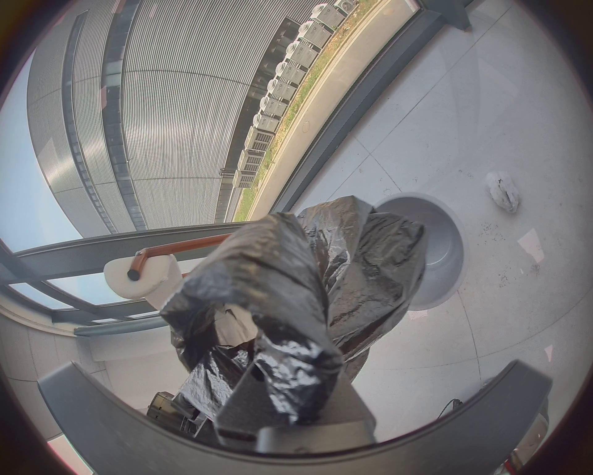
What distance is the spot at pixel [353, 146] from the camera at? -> 21.9 inches
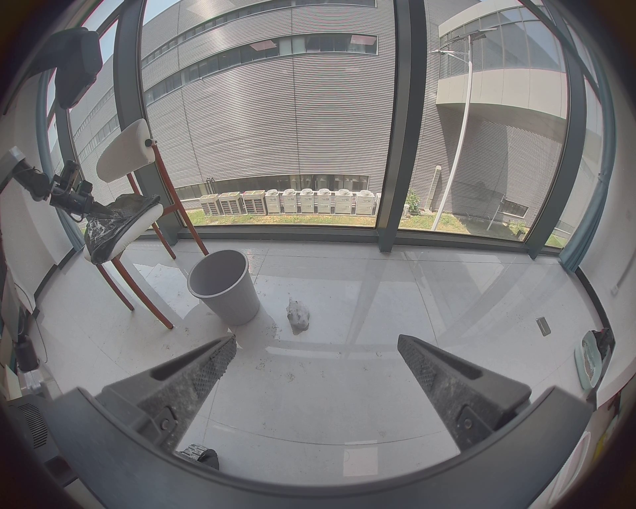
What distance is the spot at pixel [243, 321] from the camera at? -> 24.4 inches
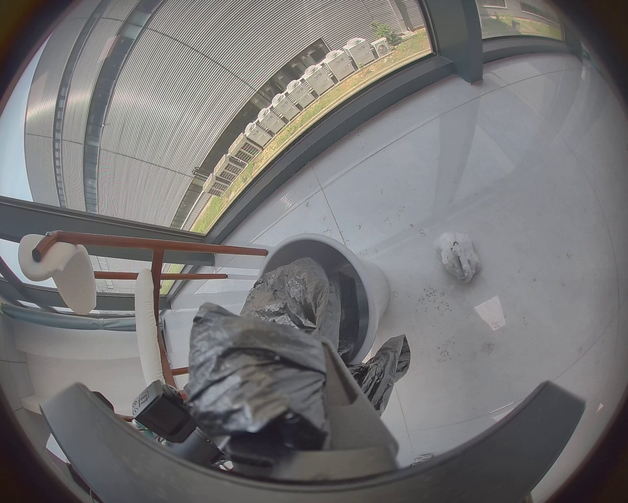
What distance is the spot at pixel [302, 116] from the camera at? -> 19.7 inches
